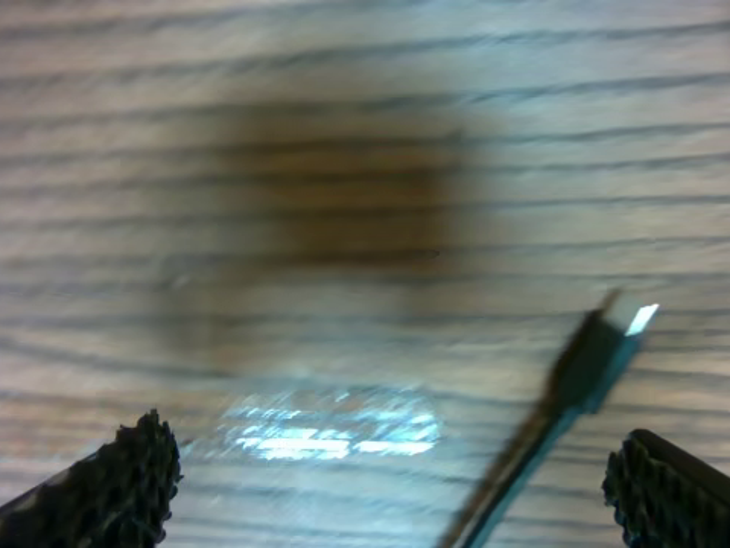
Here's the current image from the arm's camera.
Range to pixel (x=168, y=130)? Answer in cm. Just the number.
10.6
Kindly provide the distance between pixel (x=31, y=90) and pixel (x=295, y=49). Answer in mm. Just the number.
55
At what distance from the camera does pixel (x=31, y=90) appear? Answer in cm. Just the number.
10.6
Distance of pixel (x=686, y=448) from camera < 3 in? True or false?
false
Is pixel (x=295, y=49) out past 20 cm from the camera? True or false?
false
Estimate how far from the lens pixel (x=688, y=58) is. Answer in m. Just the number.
0.095
